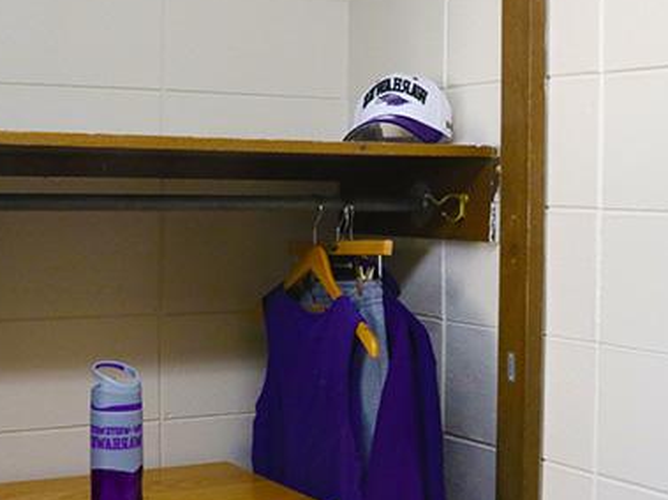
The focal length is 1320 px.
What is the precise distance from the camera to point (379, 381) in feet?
6.75

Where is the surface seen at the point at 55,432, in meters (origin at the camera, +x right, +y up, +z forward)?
(-0.47, -0.31, 2.24)

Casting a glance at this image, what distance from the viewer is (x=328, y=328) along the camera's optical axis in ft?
6.75

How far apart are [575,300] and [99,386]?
674 millimetres

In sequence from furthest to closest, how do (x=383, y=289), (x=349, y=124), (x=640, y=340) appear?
1. (x=349, y=124)
2. (x=383, y=289)
3. (x=640, y=340)

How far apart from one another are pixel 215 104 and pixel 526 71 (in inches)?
24.8

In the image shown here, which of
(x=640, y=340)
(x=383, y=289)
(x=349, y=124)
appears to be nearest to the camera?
(x=640, y=340)

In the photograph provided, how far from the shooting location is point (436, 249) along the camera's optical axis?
7.25ft

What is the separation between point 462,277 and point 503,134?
26 centimetres

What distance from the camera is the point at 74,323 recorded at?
7.40ft

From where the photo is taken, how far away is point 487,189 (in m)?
2.04

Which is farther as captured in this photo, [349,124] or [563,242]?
[349,124]

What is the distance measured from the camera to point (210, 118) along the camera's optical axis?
2339mm

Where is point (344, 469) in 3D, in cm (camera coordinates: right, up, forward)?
(2, -33, 200)

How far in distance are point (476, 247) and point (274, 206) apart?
1.10 ft

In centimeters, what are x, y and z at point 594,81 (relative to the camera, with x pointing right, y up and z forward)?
(36, 23, 184)

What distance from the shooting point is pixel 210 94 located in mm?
2339

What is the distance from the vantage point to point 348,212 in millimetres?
2171

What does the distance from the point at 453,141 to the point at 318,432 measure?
0.52 meters

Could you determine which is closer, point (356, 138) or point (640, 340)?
point (640, 340)

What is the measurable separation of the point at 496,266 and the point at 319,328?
29cm

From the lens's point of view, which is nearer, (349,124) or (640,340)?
(640,340)

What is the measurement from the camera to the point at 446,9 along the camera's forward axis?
7.15ft
